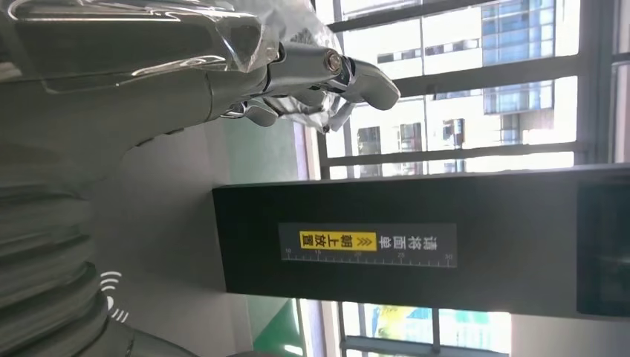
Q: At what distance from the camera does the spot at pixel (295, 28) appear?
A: 29.0 centimeters or so.
